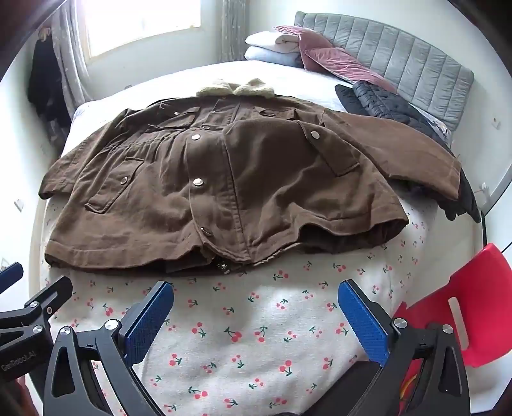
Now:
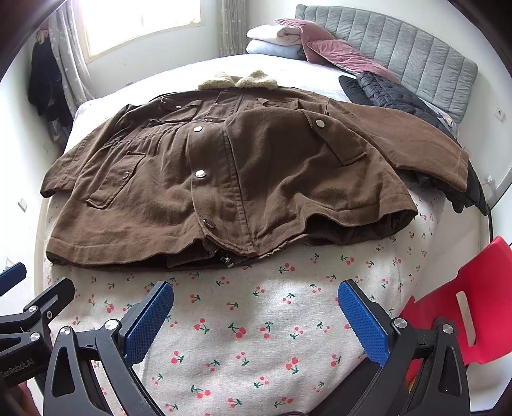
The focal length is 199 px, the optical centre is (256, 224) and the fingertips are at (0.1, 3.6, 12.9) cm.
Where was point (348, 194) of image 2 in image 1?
[340, 204]
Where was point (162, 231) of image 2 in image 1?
[161, 237]
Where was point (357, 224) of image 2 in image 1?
[349, 233]
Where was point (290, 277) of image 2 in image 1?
[284, 283]
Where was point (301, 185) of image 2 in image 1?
[295, 195]
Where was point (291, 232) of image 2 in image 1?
[285, 240]
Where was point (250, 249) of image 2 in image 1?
[246, 256]
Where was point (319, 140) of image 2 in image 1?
[314, 150]
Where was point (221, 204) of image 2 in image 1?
[218, 212]
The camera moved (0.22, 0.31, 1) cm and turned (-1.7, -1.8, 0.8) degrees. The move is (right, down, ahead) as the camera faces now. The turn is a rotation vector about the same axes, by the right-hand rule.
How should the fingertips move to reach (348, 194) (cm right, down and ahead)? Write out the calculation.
Match in image 1: (340, 204)
Lens distortion: small
With the camera's turn undone = (340, 204) rotated by (1.7, 1.8, -0.8) degrees = (347, 196)
Parallax in y = 196 - 194 = 2 px, too small to triangulate
Depth ~ 23.9 cm
Right of the camera ~ 12.1 cm
Down from the camera ~ -3.9 cm
Offset = (right, down, depth) - fingertips = (12.1, -3.9, 23.9) - (0.1, 3.6, 12.9) = (12.0, -7.5, 11.0) cm
Would closing now pinch that exact spot? no
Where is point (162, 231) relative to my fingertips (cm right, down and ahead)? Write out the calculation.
Match in image 1: (161, 237)
Lens distortion: small
With the camera's turn undone = (161, 237) rotated by (1.7, 1.8, -0.8) degrees = (169, 232)
Parallax in x = 169 - 162 = 7 px, too small to triangulate
Depth ~ 22.0 cm
Right of the camera ~ -11.2 cm
Down from the camera ~ 0.9 cm
Offset = (right, down, depth) - fingertips = (-11.2, 0.9, 22.0) - (0.1, 3.6, 12.9) = (-11.3, -2.7, 9.1) cm
Would closing now pinch that exact spot? no
